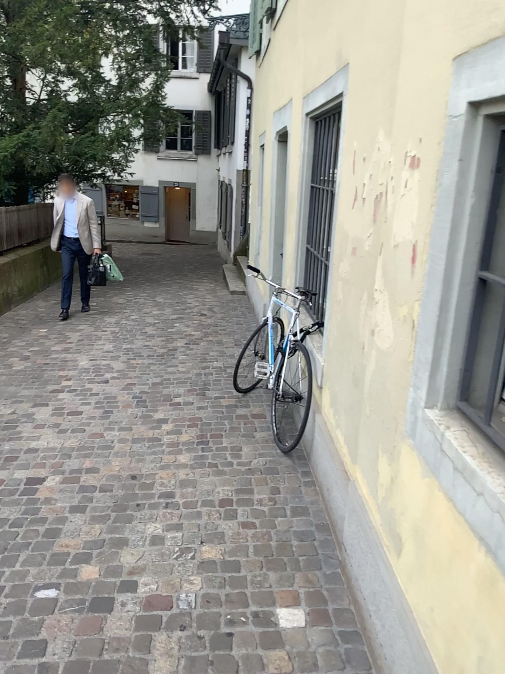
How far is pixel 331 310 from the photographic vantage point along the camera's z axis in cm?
279

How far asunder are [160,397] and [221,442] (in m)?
0.94

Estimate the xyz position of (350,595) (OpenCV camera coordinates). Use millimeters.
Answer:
(385, 1037, 2188)

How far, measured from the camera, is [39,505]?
2.80m

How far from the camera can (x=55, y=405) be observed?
13.6ft

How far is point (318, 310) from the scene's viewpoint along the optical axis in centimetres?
384

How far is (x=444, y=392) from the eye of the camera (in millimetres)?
1543

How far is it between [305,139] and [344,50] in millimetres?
1430

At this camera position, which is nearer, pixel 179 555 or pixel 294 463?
pixel 179 555

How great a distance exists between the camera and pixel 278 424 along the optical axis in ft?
11.8

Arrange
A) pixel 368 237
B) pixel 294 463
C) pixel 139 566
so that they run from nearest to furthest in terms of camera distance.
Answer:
pixel 368 237 → pixel 139 566 → pixel 294 463

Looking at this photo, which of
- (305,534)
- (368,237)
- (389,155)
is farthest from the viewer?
(305,534)

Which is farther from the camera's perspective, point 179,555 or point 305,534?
point 305,534

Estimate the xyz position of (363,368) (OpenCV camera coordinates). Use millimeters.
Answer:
(438, 153, 2197)

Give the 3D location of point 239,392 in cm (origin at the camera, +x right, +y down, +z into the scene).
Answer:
(-10, 50, 442)

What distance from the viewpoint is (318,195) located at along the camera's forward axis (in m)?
3.85

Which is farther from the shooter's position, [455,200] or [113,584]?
[113,584]

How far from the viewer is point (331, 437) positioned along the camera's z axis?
107 inches

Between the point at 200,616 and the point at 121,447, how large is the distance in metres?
1.54

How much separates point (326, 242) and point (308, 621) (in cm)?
235

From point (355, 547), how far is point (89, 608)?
3.36ft

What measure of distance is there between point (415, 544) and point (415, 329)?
0.59 m

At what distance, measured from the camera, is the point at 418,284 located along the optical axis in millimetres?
1562
